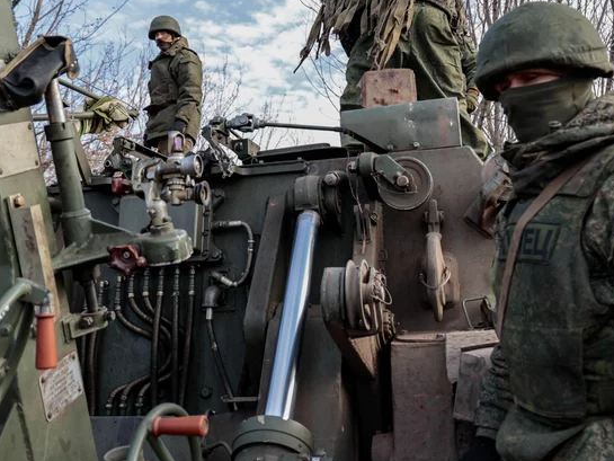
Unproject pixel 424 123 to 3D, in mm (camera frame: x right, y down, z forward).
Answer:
(631, -576, 4060)

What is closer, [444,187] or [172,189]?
[172,189]

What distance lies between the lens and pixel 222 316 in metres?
4.10

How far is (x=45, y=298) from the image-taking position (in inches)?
86.3

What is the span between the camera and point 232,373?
4.00 metres

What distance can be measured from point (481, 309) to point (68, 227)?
2.11m

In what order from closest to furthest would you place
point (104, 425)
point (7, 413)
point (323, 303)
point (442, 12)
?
point (7, 413)
point (323, 303)
point (104, 425)
point (442, 12)

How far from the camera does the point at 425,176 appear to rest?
12.7 ft

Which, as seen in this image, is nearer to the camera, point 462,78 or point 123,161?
point 123,161

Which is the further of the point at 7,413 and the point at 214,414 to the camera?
the point at 214,414

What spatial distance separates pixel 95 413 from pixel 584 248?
9.99 ft

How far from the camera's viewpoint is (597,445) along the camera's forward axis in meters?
1.92

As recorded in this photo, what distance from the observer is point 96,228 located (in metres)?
2.68

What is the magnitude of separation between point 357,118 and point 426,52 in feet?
5.67

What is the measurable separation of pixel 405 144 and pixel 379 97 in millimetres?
562

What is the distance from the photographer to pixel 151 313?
166 inches

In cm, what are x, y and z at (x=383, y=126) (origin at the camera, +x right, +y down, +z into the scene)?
(42, -56, 410)

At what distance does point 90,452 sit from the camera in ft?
9.04

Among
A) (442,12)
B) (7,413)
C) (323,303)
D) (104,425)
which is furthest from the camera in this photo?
(442,12)

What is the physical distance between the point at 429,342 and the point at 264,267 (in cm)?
90

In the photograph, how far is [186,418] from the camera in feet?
7.76

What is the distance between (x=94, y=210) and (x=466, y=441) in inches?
102

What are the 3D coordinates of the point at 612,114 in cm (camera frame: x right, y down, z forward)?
(83, -31, 202)
